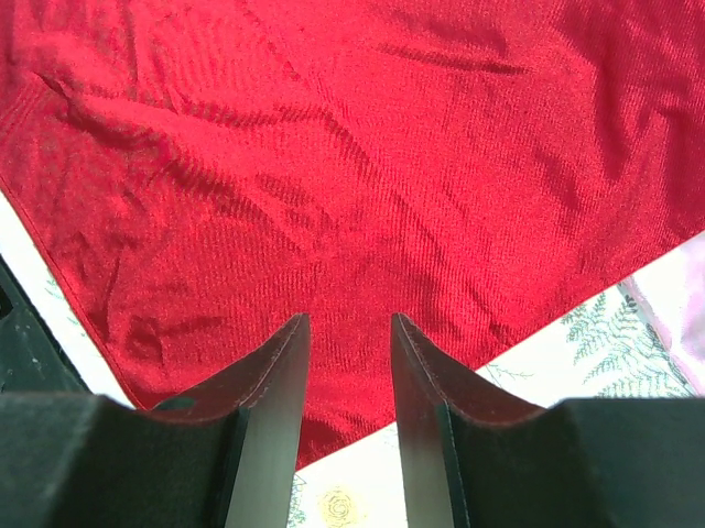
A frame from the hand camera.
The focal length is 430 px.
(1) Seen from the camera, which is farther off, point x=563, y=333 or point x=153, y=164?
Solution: point x=153, y=164
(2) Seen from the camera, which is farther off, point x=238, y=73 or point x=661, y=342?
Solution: point x=238, y=73
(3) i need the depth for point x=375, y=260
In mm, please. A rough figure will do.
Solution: 279
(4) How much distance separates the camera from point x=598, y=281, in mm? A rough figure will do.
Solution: 258
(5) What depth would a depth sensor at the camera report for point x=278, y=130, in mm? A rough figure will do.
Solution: 287
